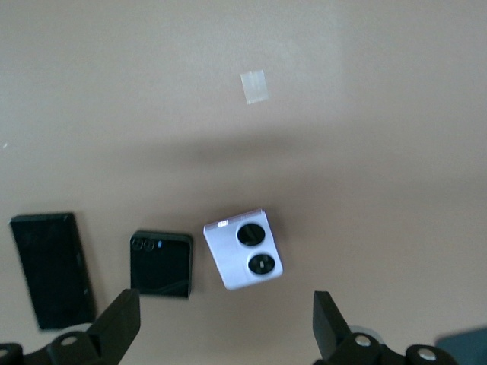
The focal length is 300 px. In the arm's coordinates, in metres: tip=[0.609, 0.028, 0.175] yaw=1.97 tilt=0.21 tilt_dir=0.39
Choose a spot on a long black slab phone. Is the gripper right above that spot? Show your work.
Long black slab phone: pixel (52, 270)
Spot straight below the gripper: (237, 192)
Offset right in the picture ≈ -0.226 m
Offset up in the picture ≈ -0.090 m
Picture right, in the arm's axes = (cos(yaw), sin(yaw)) = (cos(1.97), sin(1.97)) = (-0.389, 0.921)
Picture up, in the arm's axes = (-sin(yaw), cos(yaw)) = (-0.921, -0.389)
Move = offset right × picture right + offset up × picture up = -0.226 × (-0.389, 0.921) + (-0.090) × (-0.921, -0.389) = (0.171, -0.173) m
Goal = tip + move = (0.609, 0.028) + (0.171, -0.173) = (0.780, -0.145) m
Distance to move = √(0.171² + (-0.173)²) = 0.243 m
Lined up (within 0.02 m)? 0.243 ≥ 0.02, so no
